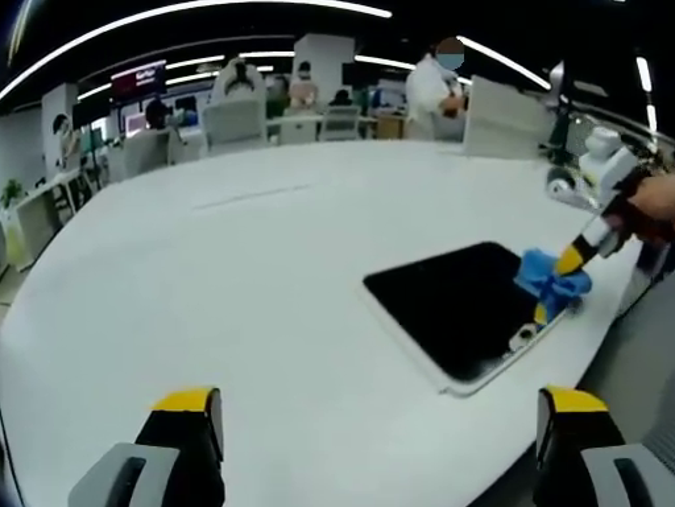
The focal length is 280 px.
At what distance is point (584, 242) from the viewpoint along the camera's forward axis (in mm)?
218

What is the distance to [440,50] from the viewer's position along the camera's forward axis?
140.2 centimetres

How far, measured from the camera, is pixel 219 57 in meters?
4.41

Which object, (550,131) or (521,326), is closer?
(521,326)

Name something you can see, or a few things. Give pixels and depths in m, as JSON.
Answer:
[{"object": "blue cloth", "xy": [550, 280], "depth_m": 0.258}, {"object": "round white table", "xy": [224, 275], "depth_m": 0.316}]

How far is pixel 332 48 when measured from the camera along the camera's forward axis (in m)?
5.11

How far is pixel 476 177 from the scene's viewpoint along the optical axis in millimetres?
758

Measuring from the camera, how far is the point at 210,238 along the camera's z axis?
398mm

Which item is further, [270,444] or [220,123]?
[220,123]

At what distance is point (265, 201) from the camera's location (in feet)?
1.73

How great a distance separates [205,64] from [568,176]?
6379 millimetres

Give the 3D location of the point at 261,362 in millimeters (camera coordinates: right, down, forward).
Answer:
(-64, 87, 210)

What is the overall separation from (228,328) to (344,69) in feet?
14.54

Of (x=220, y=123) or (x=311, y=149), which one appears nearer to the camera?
(x=311, y=149)

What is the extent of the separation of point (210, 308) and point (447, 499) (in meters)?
0.27

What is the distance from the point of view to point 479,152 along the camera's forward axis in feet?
3.58

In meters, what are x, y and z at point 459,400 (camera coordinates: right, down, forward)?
(0.088, 0.110, 0.173)

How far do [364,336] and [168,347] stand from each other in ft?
0.61
